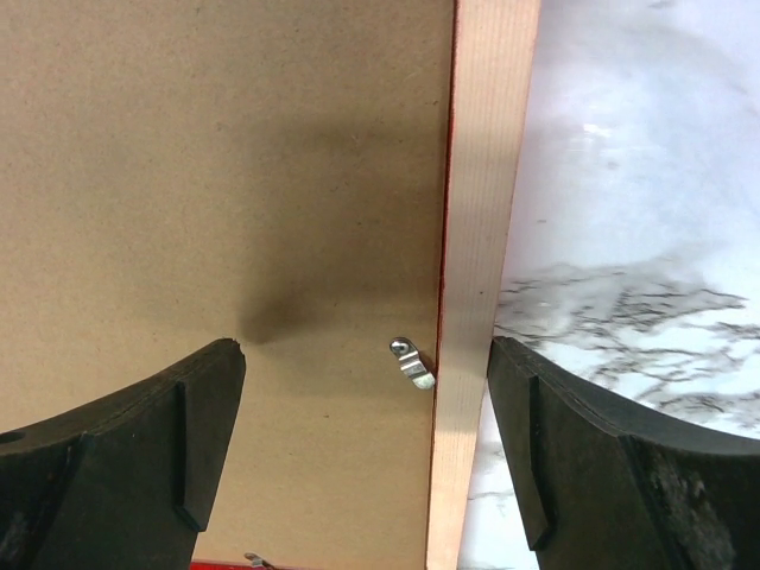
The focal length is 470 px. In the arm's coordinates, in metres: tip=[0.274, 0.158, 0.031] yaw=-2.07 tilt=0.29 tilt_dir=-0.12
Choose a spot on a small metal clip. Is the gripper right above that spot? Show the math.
Small metal clip: at (401, 347)
Where the gripper would land: (368, 328)
Error right in the picture ≈ 0.012 m
Error up in the picture ≈ -0.007 m
Picture right, in the arm's axes = (cos(yaw), sin(yaw)) = (cos(-2.07), sin(-2.07)) = (-0.479, -0.878)
Picture up, in the arm's axes = (-sin(yaw), cos(yaw)) = (0.878, -0.479)
Move = error right · picture right + error up · picture up = 0.012 · (-0.479, -0.878) + (-0.007) · (0.878, -0.479) = (-0.012, -0.007) m
Goal = tip + move = (0.274, 0.158) + (-0.012, -0.007) = (0.262, 0.151) m
Length of the move = √((-0.012)² + (-0.007)²) = 0.014 m
Lined up (within 0.02 m)? 0.014 < 0.02, so yes
